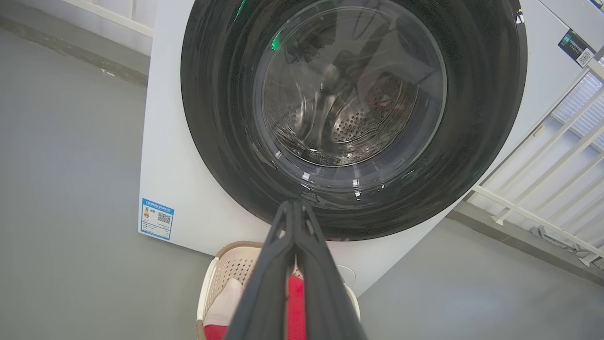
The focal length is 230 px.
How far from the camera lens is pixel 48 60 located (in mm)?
823

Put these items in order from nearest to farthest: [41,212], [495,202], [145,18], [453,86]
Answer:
1. [453,86]
2. [41,212]
3. [145,18]
4. [495,202]

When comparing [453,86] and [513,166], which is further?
[513,166]

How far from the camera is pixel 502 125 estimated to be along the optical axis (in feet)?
1.00

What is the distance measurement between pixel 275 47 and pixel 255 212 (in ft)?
0.88

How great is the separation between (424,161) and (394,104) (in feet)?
0.33

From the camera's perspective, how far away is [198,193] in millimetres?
432

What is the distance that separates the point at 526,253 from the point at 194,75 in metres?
1.77

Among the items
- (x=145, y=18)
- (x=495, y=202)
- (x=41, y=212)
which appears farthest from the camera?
(x=495, y=202)

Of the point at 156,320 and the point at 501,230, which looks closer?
the point at 156,320

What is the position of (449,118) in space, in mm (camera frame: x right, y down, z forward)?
(210, -65, 324)

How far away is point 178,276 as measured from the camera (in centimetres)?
46.7

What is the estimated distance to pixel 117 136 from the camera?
68.8cm

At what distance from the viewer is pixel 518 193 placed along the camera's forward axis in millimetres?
1160

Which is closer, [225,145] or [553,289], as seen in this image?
[225,145]

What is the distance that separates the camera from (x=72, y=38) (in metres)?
0.89

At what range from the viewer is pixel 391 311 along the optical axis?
628 millimetres

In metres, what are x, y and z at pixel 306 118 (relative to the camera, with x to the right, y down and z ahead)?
(0.009, -0.076, 0.383)

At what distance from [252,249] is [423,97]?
40.2 cm

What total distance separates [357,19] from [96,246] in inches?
24.00

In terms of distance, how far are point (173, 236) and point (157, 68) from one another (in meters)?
0.36

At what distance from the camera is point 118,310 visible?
378 mm

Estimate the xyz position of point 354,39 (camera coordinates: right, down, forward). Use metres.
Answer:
(0.073, -0.171, 0.313)
